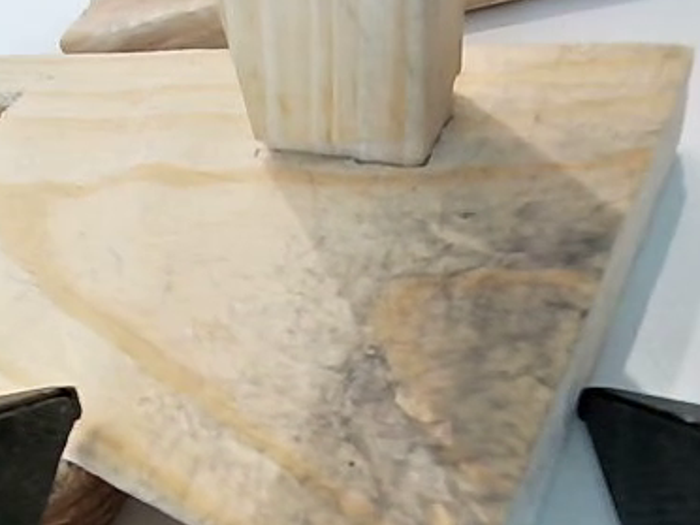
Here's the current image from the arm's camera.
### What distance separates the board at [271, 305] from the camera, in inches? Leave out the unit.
3.9

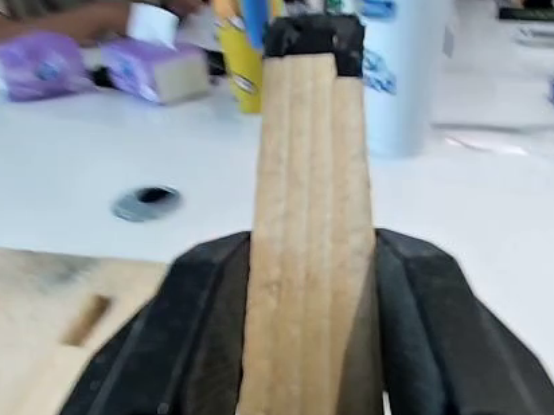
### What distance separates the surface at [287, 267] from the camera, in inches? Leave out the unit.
3.5

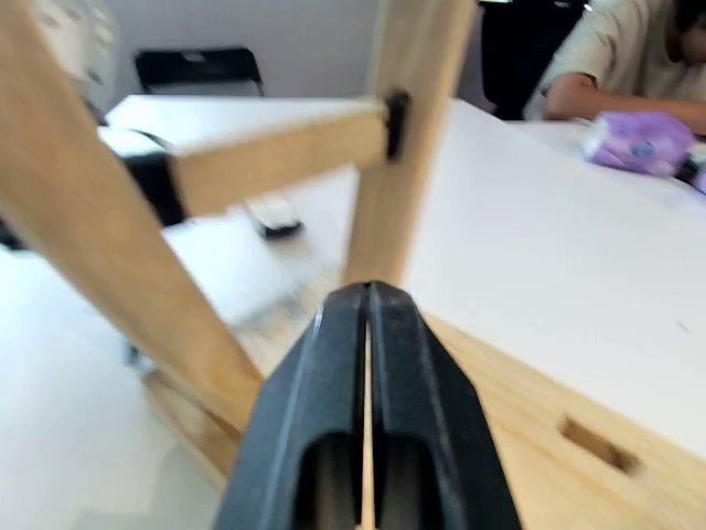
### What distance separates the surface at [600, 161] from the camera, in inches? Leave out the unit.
19.9

